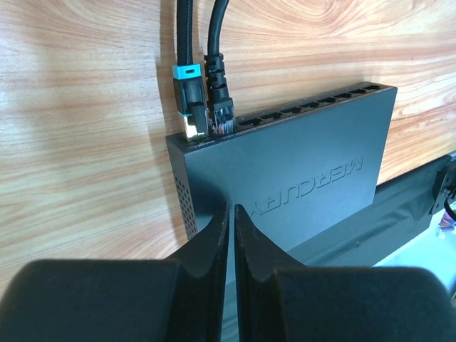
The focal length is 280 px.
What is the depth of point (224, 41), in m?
0.139
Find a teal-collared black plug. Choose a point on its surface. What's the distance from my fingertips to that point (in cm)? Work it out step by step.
Where the fingertips would meet: pixel (230, 211), depth ~ 14.9 cm
Teal-collared black plug: pixel (189, 87), depth ~ 12.2 cm
Ahead = object depth - fingertip depth = 12.2 - 14.9 = -2.7 cm
Right of the fingertips ~ -1.8 cm
Down from the fingertips ~ -5.8 cm
Distance = sqrt(ahead**2 + right**2 + down**2) = sqrt((-2.7)**2 + (-1.8)**2 + (-5.8)**2) = 6.6 cm
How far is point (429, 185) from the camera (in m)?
0.347
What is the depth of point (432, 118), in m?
0.285
